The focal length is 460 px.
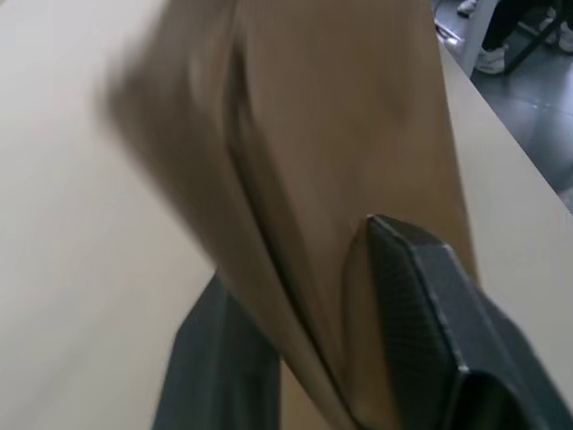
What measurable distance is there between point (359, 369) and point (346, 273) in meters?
0.018

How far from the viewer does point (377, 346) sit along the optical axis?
0.080 m

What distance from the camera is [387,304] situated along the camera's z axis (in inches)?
3.08

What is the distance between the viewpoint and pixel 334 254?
0.086 m

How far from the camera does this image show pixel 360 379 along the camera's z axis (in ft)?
0.262

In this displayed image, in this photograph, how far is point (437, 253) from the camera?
7.4cm

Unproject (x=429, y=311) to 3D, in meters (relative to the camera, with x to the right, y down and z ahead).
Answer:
(0.020, 0.013, 0.064)

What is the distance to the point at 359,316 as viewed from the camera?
84 millimetres

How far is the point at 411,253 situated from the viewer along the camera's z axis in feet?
0.239

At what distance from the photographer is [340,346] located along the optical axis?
0.263ft

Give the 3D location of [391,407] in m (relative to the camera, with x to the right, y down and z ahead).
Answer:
(0.017, 0.032, 0.076)

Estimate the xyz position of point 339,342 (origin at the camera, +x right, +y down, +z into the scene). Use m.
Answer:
(0.009, 0.022, 0.080)

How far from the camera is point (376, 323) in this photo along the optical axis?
8.2cm
